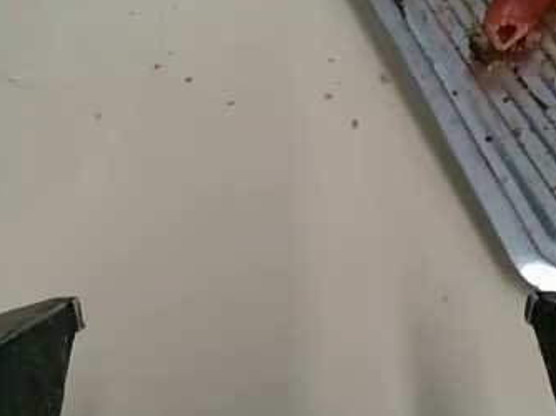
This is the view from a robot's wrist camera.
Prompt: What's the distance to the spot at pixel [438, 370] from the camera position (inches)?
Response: About 6.0 inches

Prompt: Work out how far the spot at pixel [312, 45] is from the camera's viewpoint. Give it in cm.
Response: About 22.8 centimetres

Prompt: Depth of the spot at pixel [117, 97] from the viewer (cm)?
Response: About 22.2 centimetres

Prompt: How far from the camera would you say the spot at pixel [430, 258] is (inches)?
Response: About 6.8 inches

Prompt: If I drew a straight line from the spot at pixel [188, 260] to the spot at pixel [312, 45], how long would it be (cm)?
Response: About 9.1 centimetres

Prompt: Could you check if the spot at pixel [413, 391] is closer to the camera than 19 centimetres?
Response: Yes

